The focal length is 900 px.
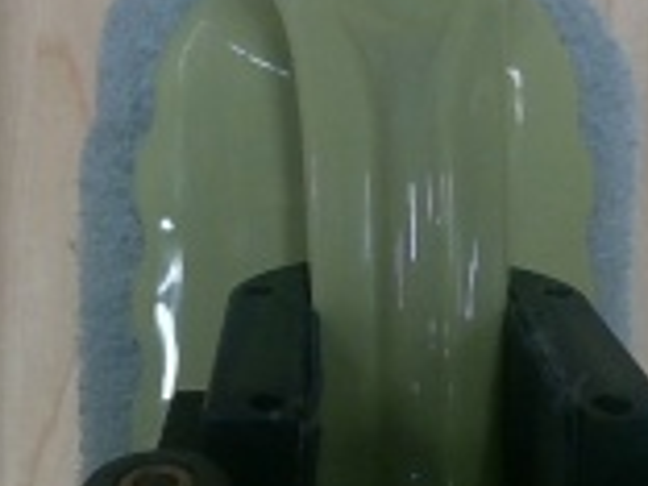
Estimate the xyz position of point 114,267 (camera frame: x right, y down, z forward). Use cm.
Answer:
(-2.8, 0.3, 11.9)

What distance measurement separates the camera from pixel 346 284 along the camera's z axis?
9.3 centimetres

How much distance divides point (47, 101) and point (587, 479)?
153 mm

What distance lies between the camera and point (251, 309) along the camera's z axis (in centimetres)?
9.3

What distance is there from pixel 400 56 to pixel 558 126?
1.08 inches

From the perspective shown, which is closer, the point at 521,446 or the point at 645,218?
the point at 521,446

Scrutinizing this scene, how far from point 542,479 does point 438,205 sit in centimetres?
3.0

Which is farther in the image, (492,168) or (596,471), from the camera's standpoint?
(492,168)

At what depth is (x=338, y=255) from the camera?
0.306 feet

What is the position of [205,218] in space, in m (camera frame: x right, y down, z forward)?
(-0.014, -0.003, 0.108)

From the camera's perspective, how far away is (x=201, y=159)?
0.355ft

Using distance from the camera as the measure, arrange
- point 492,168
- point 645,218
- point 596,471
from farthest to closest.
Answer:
point 645,218
point 492,168
point 596,471

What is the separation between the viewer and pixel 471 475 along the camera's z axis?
0.091 meters

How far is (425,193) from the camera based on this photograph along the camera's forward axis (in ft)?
0.311

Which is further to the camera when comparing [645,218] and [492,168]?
[645,218]

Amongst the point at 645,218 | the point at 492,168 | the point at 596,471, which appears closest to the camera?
the point at 596,471

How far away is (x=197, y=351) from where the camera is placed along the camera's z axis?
0.111m

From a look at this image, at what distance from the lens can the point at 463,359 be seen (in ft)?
0.302

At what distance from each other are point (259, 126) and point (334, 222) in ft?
0.058

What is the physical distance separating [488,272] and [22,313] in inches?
5.09

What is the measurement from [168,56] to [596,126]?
0.062 m

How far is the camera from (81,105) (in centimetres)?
19.2

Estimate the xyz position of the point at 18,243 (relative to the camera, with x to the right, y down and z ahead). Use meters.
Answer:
(-0.066, 0.000, 0.195)
